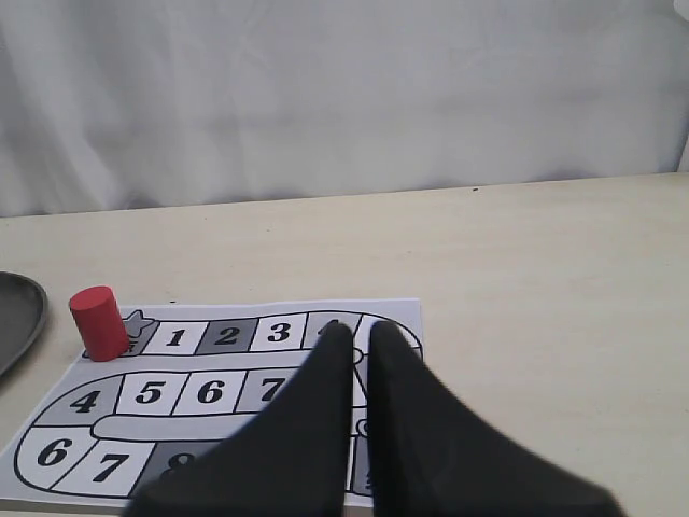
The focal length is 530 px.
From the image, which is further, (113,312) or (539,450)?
(113,312)

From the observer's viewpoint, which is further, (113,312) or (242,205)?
(242,205)

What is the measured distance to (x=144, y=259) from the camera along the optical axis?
1.983 feet

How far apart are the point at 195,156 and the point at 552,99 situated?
46.6 centimetres

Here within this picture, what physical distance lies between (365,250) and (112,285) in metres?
0.27

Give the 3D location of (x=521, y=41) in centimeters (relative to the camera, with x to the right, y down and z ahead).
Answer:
(20.8, -22.9, 62.5)

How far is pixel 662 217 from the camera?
595 millimetres

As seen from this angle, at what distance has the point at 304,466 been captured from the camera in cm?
6.1

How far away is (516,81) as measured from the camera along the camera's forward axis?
0.65 m

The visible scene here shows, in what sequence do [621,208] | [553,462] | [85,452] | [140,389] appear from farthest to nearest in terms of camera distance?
[621,208] → [140,389] → [85,452] → [553,462]

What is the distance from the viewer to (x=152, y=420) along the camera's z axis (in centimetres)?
38.8

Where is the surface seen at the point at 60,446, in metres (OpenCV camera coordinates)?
(-0.196, 0.145, 0.373)

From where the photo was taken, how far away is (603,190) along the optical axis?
0.67 metres

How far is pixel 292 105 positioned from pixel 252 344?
343 millimetres

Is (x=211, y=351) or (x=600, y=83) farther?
(x=600, y=83)

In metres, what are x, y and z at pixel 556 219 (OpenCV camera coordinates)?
(0.243, -0.021, 0.610)

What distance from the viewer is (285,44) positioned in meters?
0.64

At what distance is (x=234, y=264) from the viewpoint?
57.5 centimetres

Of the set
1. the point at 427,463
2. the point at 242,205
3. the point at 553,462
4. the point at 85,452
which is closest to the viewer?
the point at 427,463

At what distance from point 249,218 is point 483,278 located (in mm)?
311

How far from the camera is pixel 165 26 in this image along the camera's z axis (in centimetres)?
63.9

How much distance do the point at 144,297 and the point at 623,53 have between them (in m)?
0.60

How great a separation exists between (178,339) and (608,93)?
0.57 meters
